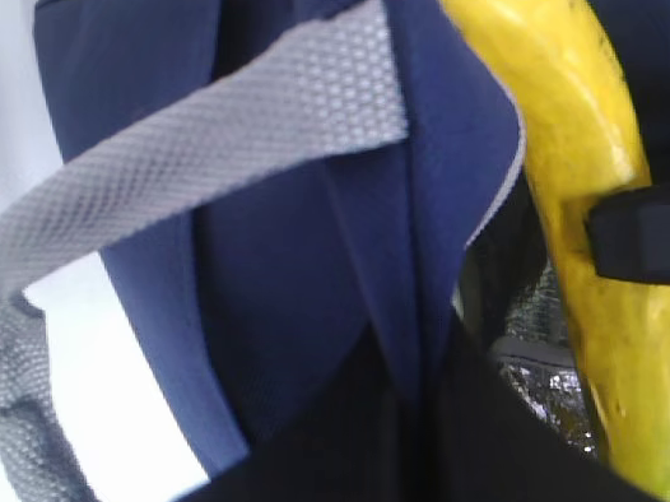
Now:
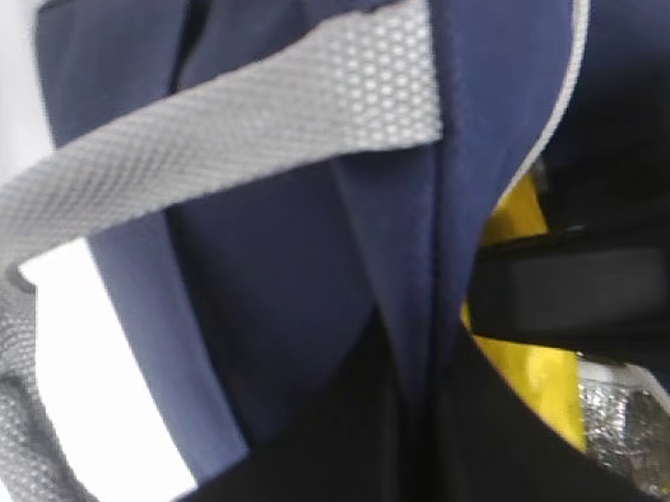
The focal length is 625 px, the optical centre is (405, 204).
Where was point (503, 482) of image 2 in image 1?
on the gripper
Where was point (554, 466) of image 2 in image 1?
on the gripper
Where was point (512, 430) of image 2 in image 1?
on the gripper
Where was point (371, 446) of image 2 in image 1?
on the gripper
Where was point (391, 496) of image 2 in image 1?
on the gripper
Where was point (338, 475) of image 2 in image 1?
on the gripper
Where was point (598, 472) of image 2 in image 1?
on the gripper
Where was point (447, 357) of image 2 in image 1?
on the gripper
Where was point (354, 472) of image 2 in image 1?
on the gripper
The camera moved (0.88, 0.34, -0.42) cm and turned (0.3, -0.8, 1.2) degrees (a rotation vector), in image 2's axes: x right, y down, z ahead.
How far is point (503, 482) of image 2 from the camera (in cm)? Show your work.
Same point in image 1: it moves with the camera, so can't triangulate
Depth by eye ~ 6.3 cm
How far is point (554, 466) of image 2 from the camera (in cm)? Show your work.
Same point in image 1: it moves with the camera, so can't triangulate
Depth by eye ~ 6.7 cm
